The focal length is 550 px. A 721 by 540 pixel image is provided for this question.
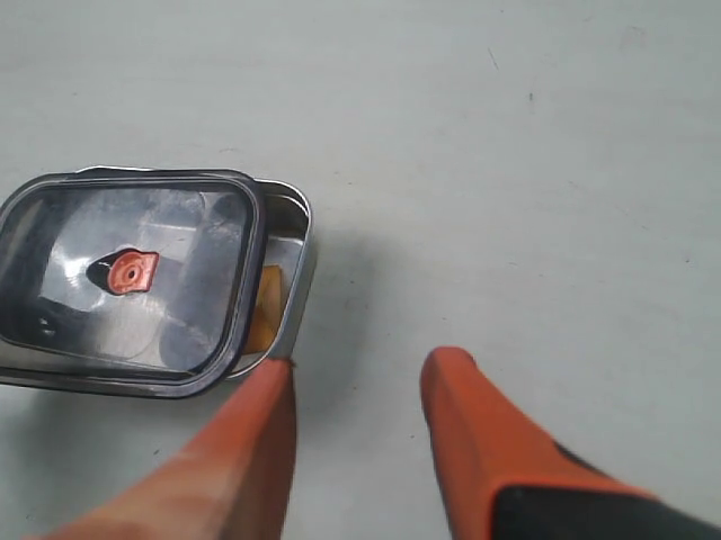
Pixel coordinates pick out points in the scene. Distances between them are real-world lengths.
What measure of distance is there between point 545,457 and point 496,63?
1.627 ft

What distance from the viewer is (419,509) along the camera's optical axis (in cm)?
35.0

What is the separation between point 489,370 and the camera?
384mm

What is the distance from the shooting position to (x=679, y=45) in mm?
492

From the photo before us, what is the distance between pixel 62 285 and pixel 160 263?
70 millimetres

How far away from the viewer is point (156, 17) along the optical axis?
634mm

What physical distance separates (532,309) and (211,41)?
436mm

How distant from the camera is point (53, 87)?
60.5cm

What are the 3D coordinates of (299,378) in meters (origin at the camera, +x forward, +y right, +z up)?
(0.402, -0.043, -0.095)

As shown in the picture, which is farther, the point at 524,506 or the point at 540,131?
the point at 540,131

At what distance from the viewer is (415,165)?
0.48m

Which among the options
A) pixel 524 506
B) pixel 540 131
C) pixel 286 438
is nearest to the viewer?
pixel 524 506

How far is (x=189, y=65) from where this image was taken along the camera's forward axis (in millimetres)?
586

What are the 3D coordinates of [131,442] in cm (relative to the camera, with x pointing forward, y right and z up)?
(39.9, -16.2, -13.9)

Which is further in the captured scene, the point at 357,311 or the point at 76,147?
the point at 76,147

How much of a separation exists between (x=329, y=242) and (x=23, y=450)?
27.2 cm

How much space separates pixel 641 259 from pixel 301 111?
1.044 feet

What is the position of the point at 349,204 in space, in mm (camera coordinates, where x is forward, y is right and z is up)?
(469, -8, 36)

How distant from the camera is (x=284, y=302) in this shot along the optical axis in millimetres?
423

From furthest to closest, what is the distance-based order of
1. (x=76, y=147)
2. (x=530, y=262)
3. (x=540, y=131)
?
1. (x=76, y=147)
2. (x=540, y=131)
3. (x=530, y=262)

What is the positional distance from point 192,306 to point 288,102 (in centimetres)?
25.1

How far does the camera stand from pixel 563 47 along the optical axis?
1.684ft
